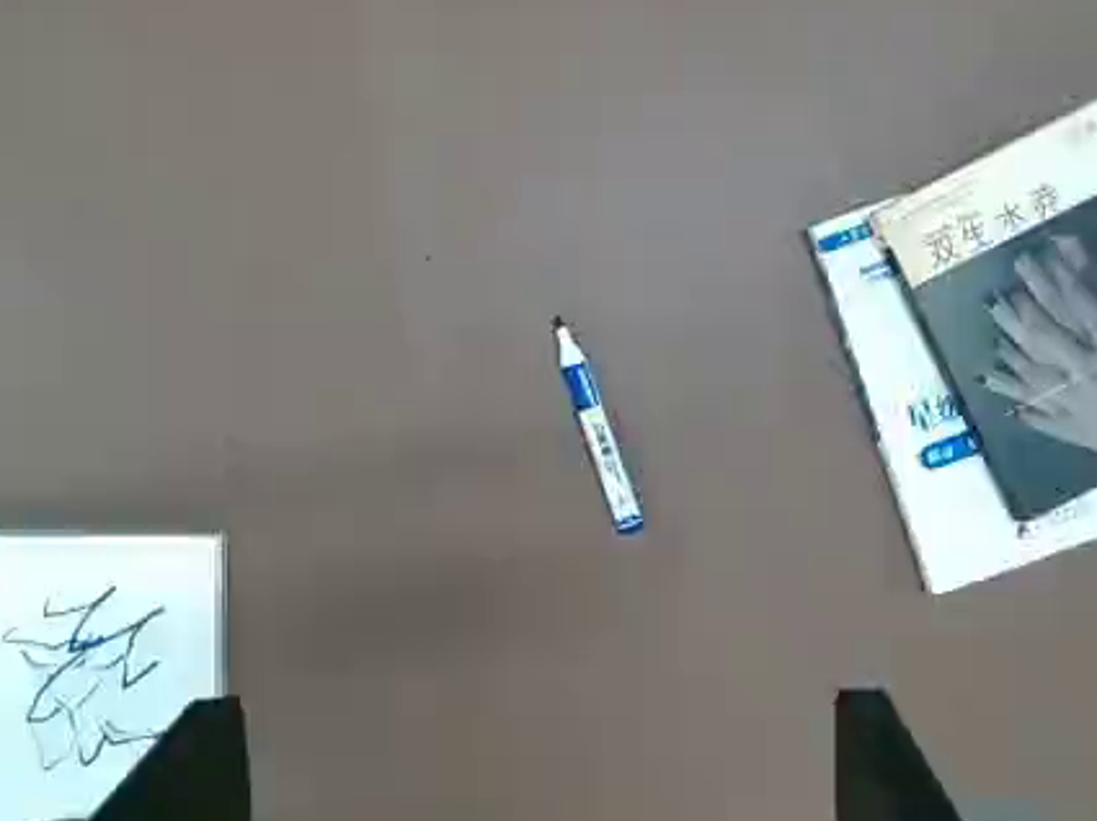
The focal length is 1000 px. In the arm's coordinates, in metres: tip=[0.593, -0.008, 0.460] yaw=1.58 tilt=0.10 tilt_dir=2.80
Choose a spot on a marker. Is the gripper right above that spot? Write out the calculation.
Marker: pixel (602, 427)
Going straight down, the gripper lands at: (567, 424)
Gap right in the image ≈ 0.021 m
Gap up in the image ≈ 0.000 m
Image right, in the arm's axes = (cos(yaw), sin(yaw)) = (cos(1.58), sin(1.58)) = (-0.009, 1.000)
Image up, in the arm's axes = (-sin(yaw), cos(yaw)) = (-1.000, -0.009)
Move = gap right × image right + gap up × image up = 0.021 × (-0.009, 1.000) + 0.000 × (-1.000, -0.009) = (0.000, 0.021) m
New position = tip + move = (0.593, -0.008) + (0.000, 0.021) = (0.593, 0.013) m
Length of the move = √(0.000² + 0.021²) = 0.021 m
Lined up (within 0.02 m)? 0.021 ≥ 0.02, so no
